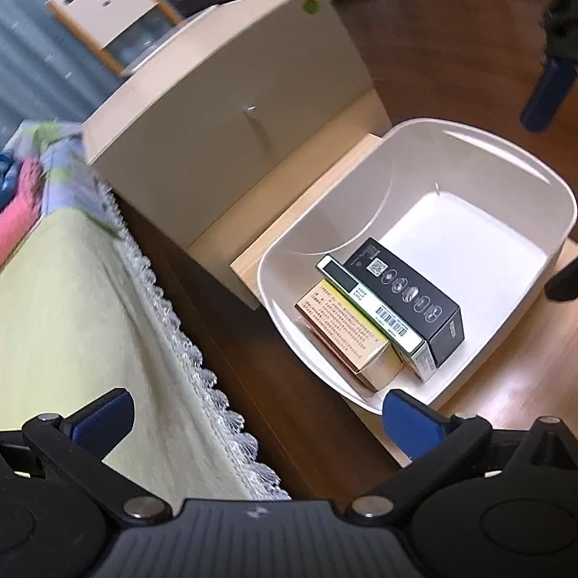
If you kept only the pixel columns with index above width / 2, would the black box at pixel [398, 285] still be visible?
Yes.

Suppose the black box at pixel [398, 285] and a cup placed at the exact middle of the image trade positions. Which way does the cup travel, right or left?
Right.

